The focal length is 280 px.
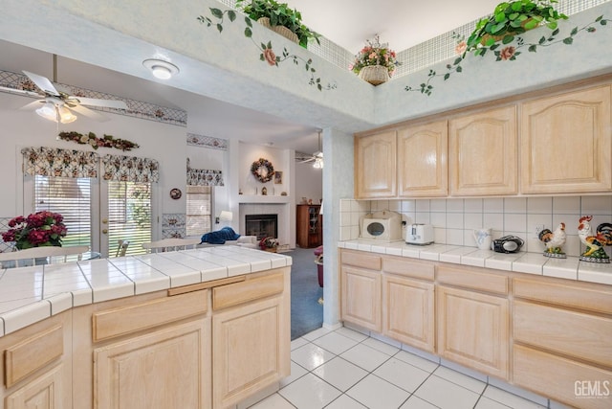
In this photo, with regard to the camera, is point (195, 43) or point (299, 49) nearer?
point (195, 43)

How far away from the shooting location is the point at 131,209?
4.38 metres

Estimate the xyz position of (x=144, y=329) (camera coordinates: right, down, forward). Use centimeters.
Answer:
(-72, 56, 123)

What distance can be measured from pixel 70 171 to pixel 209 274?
3.72 m

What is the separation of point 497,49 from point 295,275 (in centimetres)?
397

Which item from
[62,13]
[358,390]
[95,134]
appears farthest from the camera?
[95,134]

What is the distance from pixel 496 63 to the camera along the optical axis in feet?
6.03

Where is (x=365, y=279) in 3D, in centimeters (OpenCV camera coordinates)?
(54, 68, 250)

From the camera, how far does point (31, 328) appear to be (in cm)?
92

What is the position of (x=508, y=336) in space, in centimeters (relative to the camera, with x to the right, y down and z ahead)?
(128, 83, 175)

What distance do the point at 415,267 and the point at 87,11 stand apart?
2392mm

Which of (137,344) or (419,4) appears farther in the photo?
(419,4)

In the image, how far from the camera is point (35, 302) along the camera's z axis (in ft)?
3.12

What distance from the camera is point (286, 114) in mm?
2273

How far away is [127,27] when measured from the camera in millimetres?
1201

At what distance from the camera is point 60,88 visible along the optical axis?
147 inches

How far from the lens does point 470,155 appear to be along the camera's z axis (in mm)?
2107

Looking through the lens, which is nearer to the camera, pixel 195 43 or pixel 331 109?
pixel 195 43

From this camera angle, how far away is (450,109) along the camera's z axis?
2.14 metres

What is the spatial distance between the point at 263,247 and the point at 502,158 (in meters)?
5.19

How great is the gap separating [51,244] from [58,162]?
2059mm

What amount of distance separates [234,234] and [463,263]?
169 inches

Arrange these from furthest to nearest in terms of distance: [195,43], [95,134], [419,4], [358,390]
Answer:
[95,134] → [419,4] → [358,390] → [195,43]
